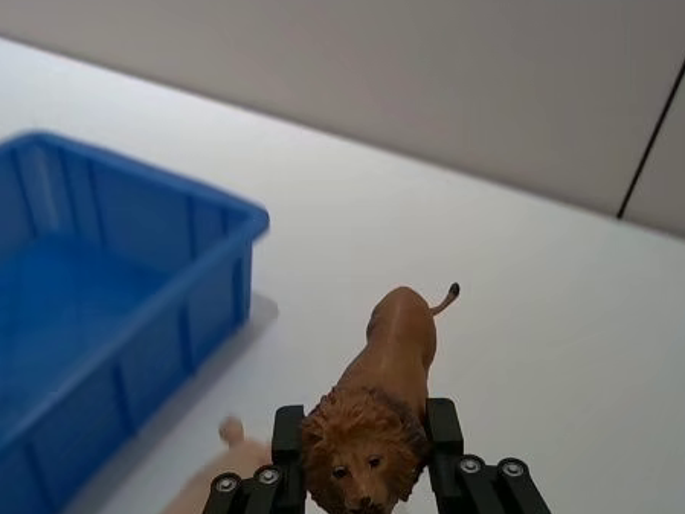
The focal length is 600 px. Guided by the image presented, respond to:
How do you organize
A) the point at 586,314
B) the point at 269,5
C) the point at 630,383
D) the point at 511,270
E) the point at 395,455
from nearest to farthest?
the point at 395,455 → the point at 630,383 → the point at 586,314 → the point at 511,270 → the point at 269,5

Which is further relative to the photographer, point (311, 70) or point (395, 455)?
point (311, 70)

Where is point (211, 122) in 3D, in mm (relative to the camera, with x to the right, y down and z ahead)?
(-126, -129, 581)

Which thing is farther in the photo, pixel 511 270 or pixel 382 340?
pixel 511 270

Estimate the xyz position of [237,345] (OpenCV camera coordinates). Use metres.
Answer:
(-0.061, 0.051, 0.348)

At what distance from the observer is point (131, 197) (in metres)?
0.366

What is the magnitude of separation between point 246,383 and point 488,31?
34.0 cm

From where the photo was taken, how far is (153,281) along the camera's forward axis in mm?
380

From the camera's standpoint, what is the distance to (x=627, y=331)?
38.9cm

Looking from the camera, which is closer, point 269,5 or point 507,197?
point 507,197

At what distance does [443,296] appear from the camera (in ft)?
1.319

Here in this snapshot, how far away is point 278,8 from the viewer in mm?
552

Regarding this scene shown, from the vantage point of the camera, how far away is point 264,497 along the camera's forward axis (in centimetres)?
13.7

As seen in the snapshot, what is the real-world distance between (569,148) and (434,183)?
0.381ft

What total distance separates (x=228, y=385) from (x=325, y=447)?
7.18 inches

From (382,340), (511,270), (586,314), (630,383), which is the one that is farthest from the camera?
(511,270)

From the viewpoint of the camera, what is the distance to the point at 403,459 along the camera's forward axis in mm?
151

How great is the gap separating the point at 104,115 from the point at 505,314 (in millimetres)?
414

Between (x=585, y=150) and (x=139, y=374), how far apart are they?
394mm

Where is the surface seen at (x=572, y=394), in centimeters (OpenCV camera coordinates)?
(13.2, 7.9, 34.1)

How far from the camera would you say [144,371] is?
27.9 centimetres

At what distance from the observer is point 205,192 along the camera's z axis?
0.346 meters

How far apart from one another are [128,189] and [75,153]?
41 mm
